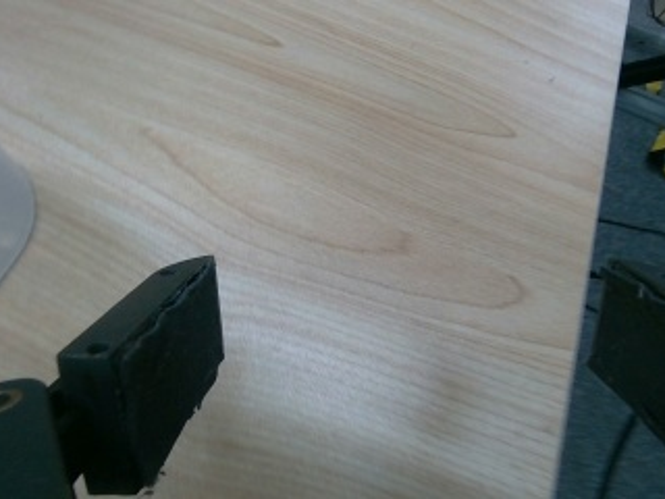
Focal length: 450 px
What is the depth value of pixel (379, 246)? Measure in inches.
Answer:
Roughly 5.9 in.
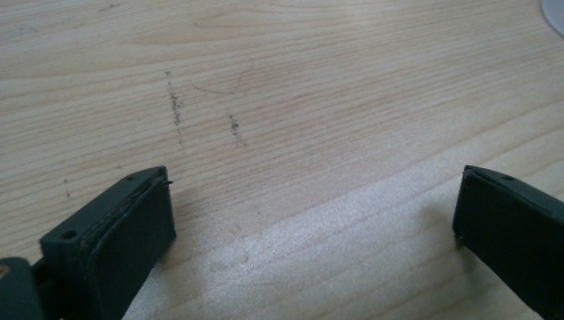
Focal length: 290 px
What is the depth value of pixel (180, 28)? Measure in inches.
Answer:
Roughly 5.4 in.
